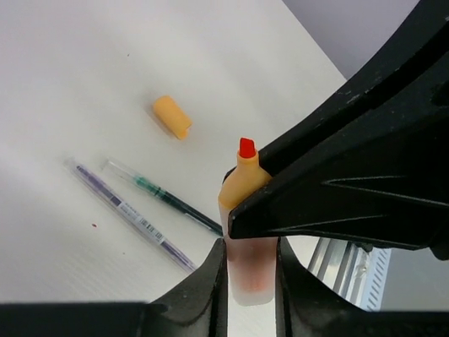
Prompt: Which horizontal direction does the orange highlighter at pixel (x=251, y=257) take toward the green-ended pen at pixel (x=118, y=168) in this image, right or left?
Response: left

Prompt: Does sliding the green-ended pen at pixel (x=118, y=168) across to the orange highlighter at pixel (x=251, y=257) bring it closer to the camera or take it farther from the camera?
Response: closer

Prompt: To get to the orange highlighter at pixel (x=251, y=257), what vertical direction in the photo does the green-ended pen at pixel (x=118, y=168) need to move in?
Response: down

